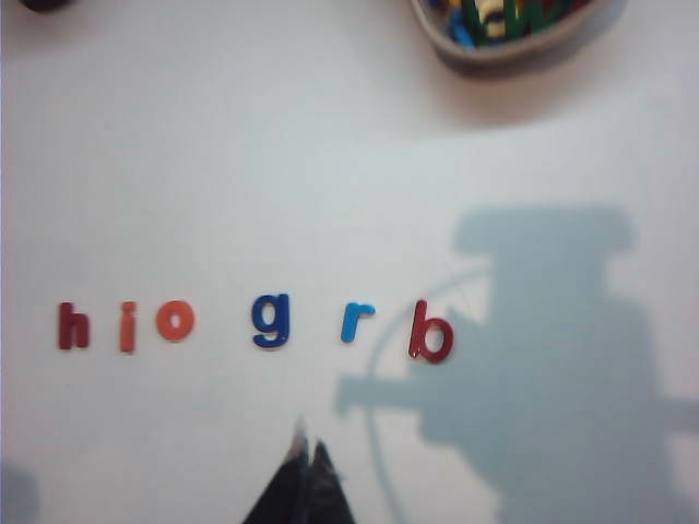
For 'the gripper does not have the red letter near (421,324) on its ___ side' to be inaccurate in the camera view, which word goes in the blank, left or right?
right

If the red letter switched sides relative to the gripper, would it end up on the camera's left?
yes

